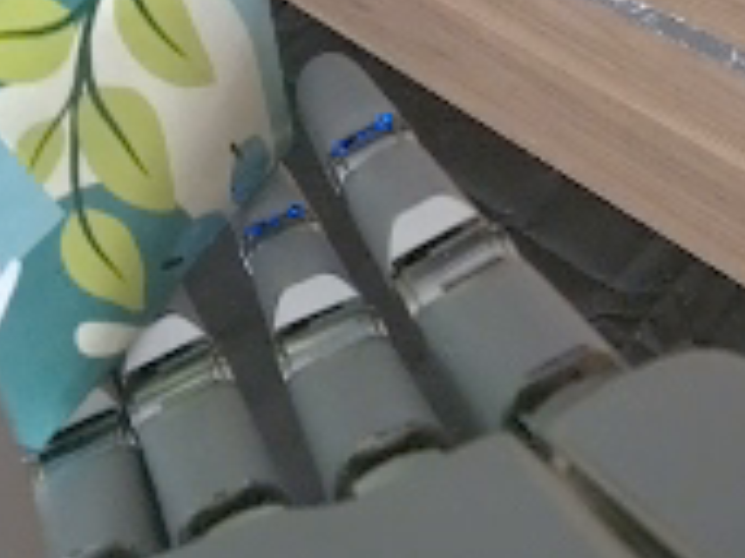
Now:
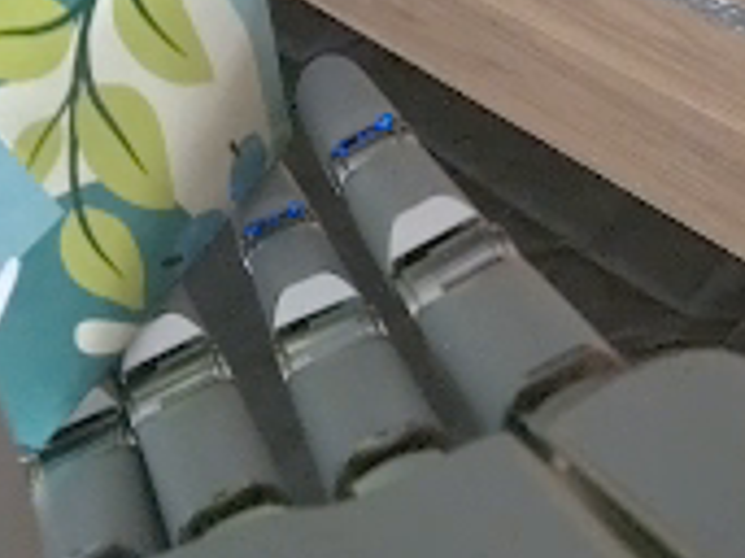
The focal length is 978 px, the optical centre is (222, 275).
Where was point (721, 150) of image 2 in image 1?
[646, 139]
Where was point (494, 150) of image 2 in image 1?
[442, 132]
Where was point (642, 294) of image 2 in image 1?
[575, 270]
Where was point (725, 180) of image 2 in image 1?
[650, 167]
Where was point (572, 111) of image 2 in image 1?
[514, 99]
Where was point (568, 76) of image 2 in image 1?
[509, 67]
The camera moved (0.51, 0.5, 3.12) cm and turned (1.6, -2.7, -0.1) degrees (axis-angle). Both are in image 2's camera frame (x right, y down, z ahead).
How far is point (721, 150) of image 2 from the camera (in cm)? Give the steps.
Match in image 1: (646, 139)
Lens distortion: small, but non-square pixels can throw off triangulation
Depth ≈ 47.9 cm
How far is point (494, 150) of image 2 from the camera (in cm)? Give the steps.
Match in image 1: (442, 132)
Lens distortion: small, but non-square pixels can throw off triangulation
Depth ≈ 75.3 cm
